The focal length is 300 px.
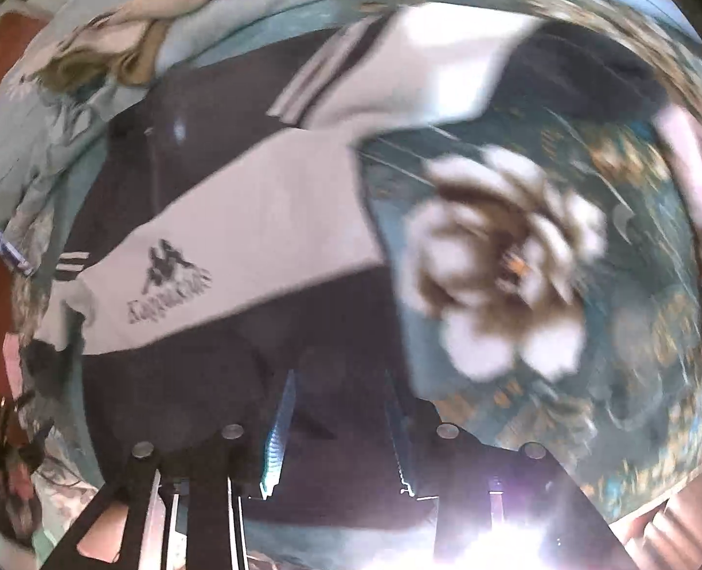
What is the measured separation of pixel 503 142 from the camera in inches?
7.12

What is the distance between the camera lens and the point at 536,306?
170 millimetres

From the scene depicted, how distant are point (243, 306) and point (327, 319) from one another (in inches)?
2.75

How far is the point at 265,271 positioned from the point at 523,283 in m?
0.182

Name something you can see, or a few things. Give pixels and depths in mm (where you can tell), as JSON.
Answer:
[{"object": "teal floral bedspread", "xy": [582, 266], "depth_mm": 162}, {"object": "pillow", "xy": [108, 46]}]

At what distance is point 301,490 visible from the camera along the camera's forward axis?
0.188 m

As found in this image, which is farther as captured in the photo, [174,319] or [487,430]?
[174,319]

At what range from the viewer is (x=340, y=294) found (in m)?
0.203

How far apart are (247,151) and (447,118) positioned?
16.8 centimetres

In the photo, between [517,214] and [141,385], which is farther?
[141,385]

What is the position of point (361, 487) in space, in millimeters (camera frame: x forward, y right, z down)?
(179, 9, 144)

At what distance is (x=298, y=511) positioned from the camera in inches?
7.37

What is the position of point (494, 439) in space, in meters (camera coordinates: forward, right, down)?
(0.172, 0.102, 0.106)

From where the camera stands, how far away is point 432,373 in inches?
7.29

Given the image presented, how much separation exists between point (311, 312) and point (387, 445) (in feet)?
0.349

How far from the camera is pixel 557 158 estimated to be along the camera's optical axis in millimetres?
170

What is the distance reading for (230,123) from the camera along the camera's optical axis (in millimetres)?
245

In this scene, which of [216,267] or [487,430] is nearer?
[487,430]
